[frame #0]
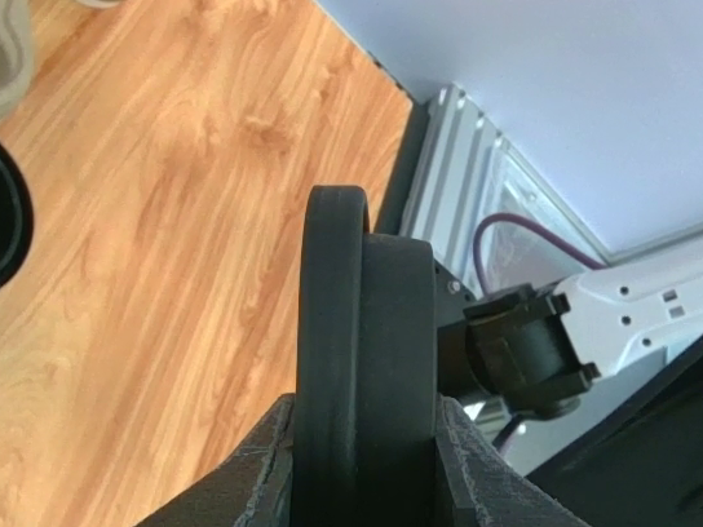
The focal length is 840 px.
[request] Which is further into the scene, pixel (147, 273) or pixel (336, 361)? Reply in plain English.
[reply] Depth comparison of pixel (147, 273) and pixel (336, 361): the farther is pixel (147, 273).
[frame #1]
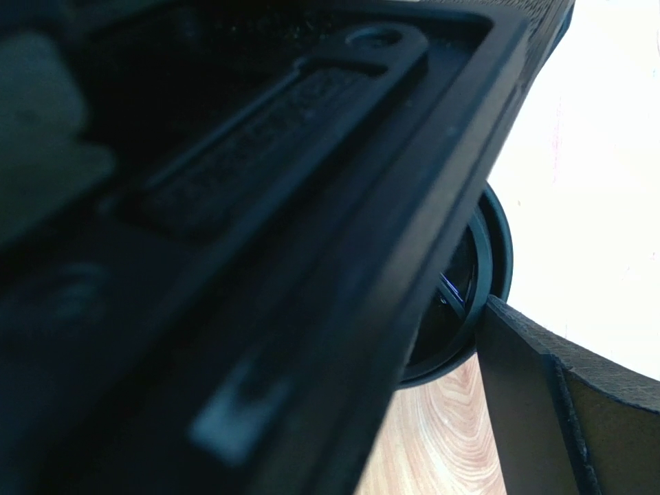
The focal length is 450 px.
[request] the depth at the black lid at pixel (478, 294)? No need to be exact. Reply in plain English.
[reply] Along the camera's viewing axis, the black lid at pixel (478, 294) is 128 mm out.
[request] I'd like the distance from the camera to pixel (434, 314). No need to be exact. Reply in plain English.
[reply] The camera depth at pixel (434, 314) is 136 mm.
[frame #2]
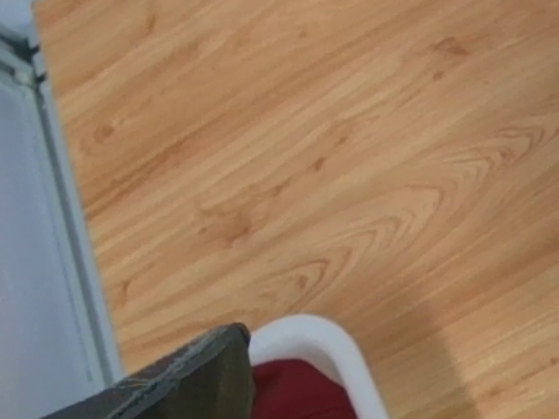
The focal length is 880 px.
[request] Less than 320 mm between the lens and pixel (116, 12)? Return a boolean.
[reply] False
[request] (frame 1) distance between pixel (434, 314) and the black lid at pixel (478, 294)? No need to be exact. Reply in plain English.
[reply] The estimated distance from the black lid at pixel (478, 294) to pixel (434, 314) is 15 mm.
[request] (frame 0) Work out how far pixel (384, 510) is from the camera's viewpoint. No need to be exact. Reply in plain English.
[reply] The camera is separated from pixel (384, 510) by 118 mm.
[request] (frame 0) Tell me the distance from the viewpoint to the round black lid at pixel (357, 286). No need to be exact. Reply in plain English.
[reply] From the lens, the round black lid at pixel (357, 286) is about 123 mm away.
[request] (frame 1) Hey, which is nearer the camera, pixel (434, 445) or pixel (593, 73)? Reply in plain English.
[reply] In the comparison between pixel (434, 445) and pixel (593, 73), the closer to the camera is pixel (593, 73).
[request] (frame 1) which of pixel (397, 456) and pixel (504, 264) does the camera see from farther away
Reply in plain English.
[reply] In terms of distance to the camera, between pixel (397, 456) and pixel (504, 264) the larger belongs to pixel (397, 456).
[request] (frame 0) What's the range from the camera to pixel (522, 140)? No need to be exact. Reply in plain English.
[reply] The distance from the camera to pixel (522, 140) is 869 mm.
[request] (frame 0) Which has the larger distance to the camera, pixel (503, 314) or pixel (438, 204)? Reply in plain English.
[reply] Comparing pixel (503, 314) with pixel (438, 204), the object at greater depth is pixel (438, 204).
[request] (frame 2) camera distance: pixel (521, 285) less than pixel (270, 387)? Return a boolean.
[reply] False
